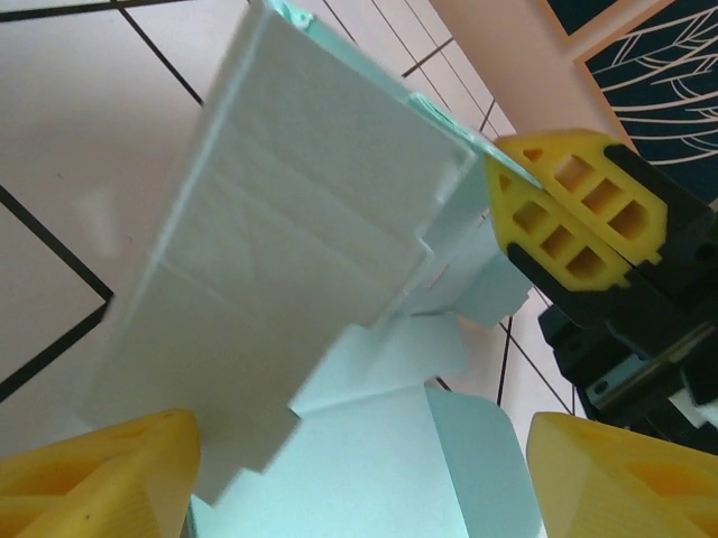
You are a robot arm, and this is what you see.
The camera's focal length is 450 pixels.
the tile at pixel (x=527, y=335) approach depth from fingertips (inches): 9.3
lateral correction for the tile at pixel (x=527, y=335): right
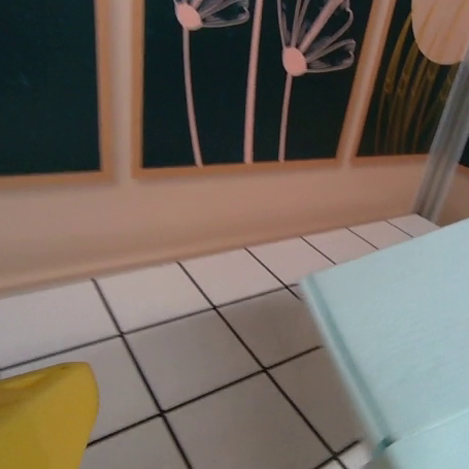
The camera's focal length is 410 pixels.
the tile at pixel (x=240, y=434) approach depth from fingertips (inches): 5.9
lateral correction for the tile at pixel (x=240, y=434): left
